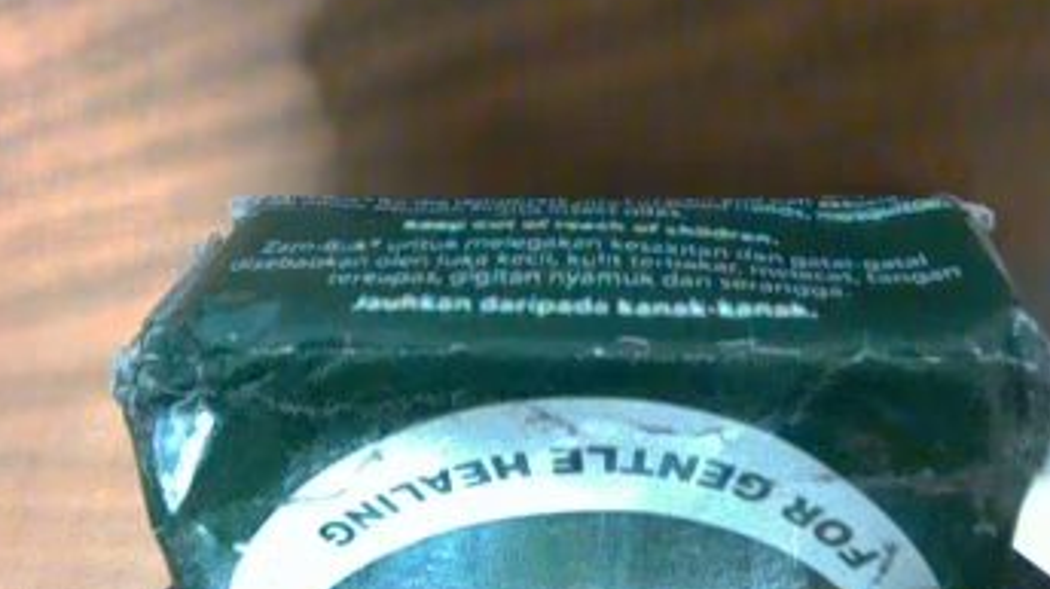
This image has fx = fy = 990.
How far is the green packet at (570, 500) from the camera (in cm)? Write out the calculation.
Real size ≈ 5.6 cm
Endpoints: (148, 500), (1021, 500)
Size in the image = 1021 - 148 = 873 px
Depth = focal length × real size / size in the image = 990 × 5.6 / 873 = 6.4 cm
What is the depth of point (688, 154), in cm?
8.6
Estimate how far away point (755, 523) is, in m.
0.06
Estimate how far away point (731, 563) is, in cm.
6.4
